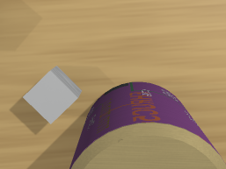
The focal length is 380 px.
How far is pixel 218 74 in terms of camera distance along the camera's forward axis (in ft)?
0.841

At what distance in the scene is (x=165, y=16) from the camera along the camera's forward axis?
25.0cm

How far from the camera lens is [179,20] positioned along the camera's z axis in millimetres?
250

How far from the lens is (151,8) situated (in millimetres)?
249

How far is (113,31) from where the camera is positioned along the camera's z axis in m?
0.252

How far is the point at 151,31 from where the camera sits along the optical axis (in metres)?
0.252
